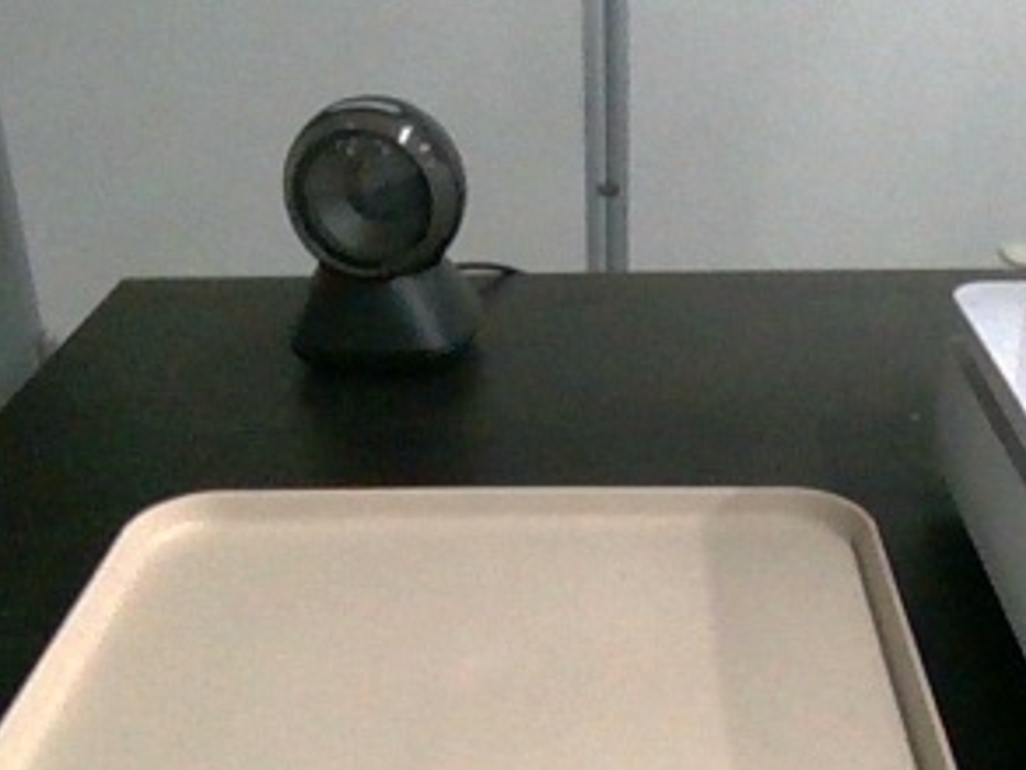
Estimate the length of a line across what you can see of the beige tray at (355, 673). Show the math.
Physical span ≈ 30.1 cm
Opposite edges: (33, 673), (922, 673)
Span in the image = 922 - 33 = 889 px
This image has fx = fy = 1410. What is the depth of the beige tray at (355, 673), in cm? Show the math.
Distance = focal length * physical span / span in the image = 1410 * 30.1 / 889 = 47.7 cm
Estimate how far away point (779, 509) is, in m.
0.582
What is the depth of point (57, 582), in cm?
55.7
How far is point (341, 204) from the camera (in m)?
0.711
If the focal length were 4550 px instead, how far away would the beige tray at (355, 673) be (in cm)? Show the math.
Distance = focal length * physical span / span in the image = 4550 * 30.1 / 889 = 154.1 cm
